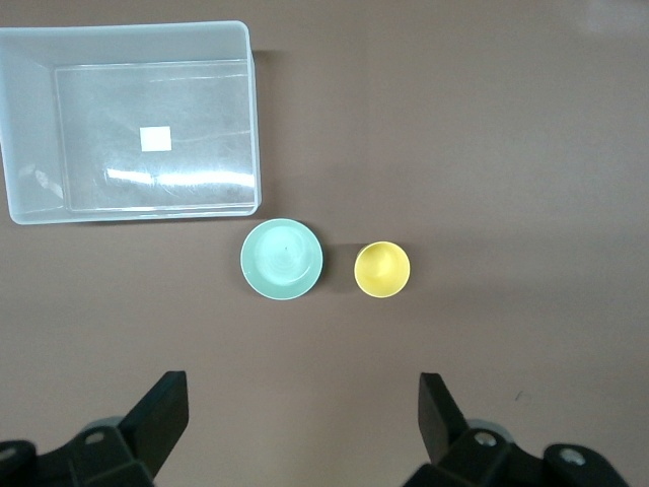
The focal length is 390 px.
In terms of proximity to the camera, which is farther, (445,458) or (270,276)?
(270,276)

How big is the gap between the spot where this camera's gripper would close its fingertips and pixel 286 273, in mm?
456

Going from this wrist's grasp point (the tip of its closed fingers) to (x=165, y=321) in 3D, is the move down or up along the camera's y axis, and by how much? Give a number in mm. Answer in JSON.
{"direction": "down", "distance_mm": 54}

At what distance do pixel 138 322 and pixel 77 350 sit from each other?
109 mm

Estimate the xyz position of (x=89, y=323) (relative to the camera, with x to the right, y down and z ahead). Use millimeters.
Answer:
(-376, 119, 616)

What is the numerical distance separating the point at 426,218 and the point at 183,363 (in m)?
0.450

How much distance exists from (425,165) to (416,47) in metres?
0.177

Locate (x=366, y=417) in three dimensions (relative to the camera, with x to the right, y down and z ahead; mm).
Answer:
(64, 279, 643)

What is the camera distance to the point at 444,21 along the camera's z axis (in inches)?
22.99

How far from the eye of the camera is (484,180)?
0.609 meters

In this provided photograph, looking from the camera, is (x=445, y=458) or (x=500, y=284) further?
(x=500, y=284)

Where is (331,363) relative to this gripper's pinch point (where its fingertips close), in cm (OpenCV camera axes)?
(1.6, 12.4, 46.9)

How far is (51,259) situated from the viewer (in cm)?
60.5

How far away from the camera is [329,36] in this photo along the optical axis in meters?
0.582

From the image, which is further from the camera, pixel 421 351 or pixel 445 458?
pixel 421 351

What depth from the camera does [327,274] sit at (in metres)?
0.619

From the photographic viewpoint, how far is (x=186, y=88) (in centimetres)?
58.5

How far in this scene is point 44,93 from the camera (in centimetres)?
56.1

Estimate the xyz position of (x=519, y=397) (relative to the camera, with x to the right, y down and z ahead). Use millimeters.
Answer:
(318, 247, 646)

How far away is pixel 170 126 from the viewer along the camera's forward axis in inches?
23.23

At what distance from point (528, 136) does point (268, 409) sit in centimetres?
59.8

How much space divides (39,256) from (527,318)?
0.778m

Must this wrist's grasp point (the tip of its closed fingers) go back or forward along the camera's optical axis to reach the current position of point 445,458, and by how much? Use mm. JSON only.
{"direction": "back", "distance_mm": 63}

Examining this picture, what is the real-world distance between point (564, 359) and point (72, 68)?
0.890m

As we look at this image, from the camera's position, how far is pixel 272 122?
0.593 m
